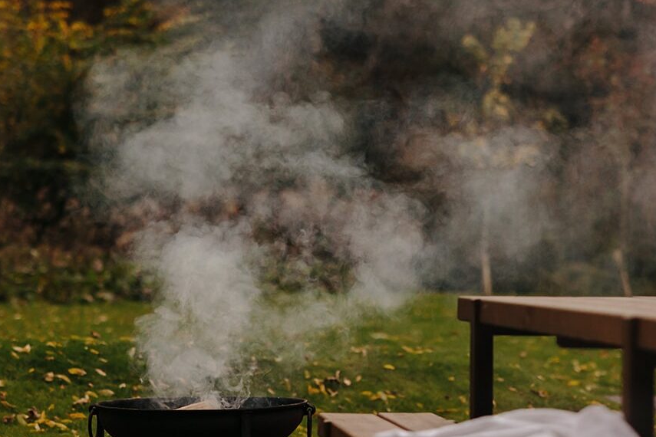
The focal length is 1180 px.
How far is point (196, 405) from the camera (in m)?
4.254
